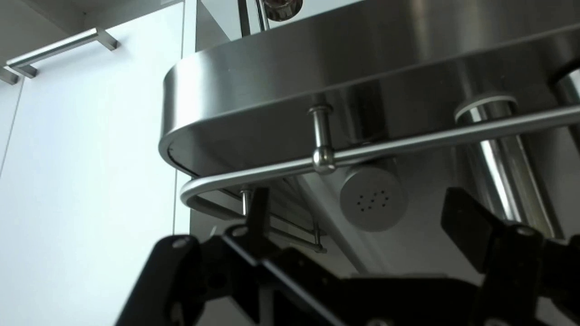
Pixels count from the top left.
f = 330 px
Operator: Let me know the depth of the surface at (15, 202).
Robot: Roughly 459 mm from the viewpoint.
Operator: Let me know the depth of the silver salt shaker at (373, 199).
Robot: Roughly 176 mm from the viewpoint.
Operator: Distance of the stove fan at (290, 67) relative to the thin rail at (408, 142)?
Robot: Roughly 72 mm in a straight line.
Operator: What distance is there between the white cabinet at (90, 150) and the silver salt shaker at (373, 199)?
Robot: 414 mm
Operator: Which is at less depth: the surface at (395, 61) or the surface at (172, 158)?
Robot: The closer one is the surface at (395, 61).
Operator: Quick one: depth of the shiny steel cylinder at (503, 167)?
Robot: 178 mm, roughly.
